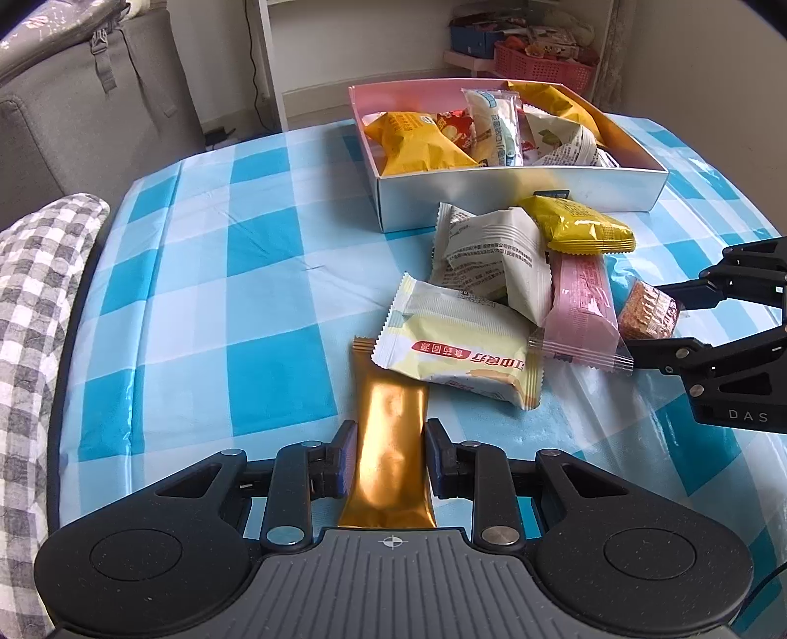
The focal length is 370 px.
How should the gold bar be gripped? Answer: Grip it gently across its long sides so the contents aren't crushed.
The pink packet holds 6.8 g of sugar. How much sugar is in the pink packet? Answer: 6.8 g
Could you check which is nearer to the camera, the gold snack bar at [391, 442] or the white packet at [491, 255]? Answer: the gold snack bar
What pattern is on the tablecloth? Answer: Blue and white checks
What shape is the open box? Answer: Rectangular
